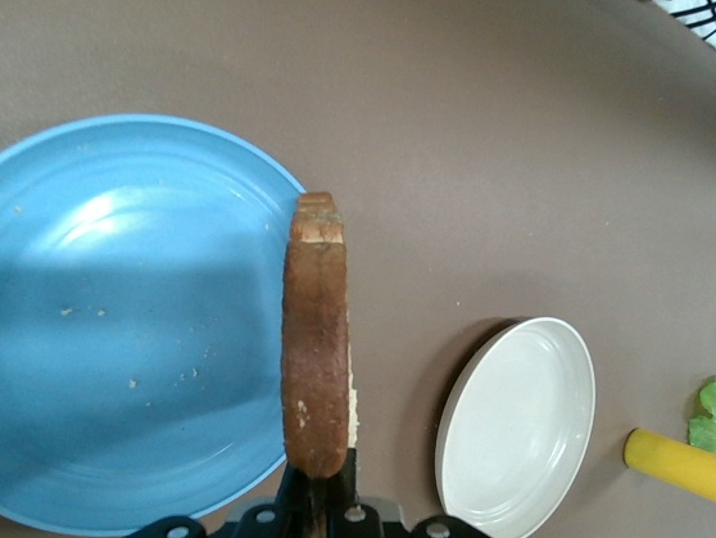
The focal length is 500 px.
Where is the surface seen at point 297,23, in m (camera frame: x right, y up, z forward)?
(-0.035, 0.138, 0.285)

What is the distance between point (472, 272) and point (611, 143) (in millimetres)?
221

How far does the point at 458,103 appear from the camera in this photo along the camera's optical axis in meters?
0.364

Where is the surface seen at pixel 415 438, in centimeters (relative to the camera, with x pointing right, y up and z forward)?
(4.3, -13.0, 37.5)

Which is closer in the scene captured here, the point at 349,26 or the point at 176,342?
the point at 176,342

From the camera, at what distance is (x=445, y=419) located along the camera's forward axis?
36.8 cm

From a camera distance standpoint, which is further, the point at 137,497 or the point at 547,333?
the point at 547,333

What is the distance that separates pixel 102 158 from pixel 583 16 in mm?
414

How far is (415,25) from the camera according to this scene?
333 mm

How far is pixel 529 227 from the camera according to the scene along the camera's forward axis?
427 mm

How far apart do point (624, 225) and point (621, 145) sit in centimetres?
8.1

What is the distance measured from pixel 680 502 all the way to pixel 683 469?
0.700 feet

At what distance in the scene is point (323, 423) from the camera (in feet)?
0.417

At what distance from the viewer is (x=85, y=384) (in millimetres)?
232

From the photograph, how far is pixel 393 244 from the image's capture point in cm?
34.1

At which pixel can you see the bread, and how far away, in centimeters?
(320, 348), 12.9 centimeters

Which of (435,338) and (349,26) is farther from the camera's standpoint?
(435,338)

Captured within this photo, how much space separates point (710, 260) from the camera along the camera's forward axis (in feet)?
2.157
